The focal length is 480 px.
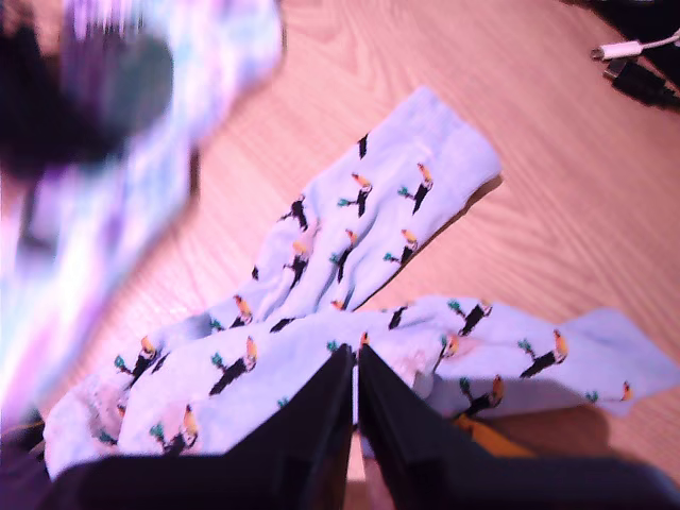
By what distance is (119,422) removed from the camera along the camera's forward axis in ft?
0.81

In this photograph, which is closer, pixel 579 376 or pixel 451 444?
pixel 451 444

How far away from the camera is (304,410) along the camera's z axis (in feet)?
0.30

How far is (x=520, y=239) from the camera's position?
296mm

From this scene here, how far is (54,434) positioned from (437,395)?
19.1 centimetres

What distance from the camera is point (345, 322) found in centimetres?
25.6

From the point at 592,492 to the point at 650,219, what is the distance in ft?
1.00

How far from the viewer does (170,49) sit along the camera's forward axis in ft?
1.03

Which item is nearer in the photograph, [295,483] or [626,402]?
[295,483]

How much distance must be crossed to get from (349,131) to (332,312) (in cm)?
12.2

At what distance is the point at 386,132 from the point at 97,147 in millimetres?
173

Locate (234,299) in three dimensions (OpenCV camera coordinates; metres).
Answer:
(-0.064, 0.023, 0.272)

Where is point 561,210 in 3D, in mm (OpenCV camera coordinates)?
(135, -29, 303)

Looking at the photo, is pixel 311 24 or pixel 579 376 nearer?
pixel 579 376

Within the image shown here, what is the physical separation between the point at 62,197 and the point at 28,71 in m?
0.07

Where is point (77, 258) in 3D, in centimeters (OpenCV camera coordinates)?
(-15.5, 0.1, 27.7)

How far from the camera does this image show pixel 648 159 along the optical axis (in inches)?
12.46

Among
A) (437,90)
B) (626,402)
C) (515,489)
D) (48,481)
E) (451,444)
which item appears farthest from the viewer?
(437,90)

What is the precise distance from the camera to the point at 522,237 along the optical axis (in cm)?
29.7

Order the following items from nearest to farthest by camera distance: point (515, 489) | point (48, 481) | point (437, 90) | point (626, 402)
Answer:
point (515, 489)
point (48, 481)
point (626, 402)
point (437, 90)

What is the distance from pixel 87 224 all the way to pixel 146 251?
0.04m

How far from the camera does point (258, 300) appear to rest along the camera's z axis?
0.888 ft

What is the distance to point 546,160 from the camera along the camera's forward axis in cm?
31.2
